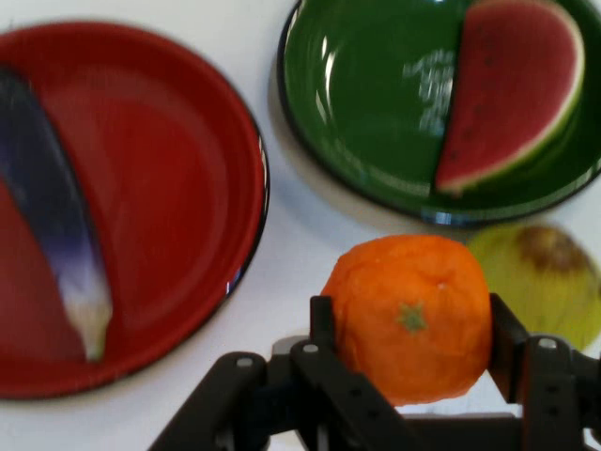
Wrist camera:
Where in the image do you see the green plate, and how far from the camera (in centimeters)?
365,113, 38.5 cm
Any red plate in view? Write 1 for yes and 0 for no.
1
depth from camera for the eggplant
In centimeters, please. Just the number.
32.3
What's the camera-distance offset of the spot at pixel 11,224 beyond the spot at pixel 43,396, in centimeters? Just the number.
6.1
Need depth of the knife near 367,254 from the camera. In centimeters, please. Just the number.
Not in this picture
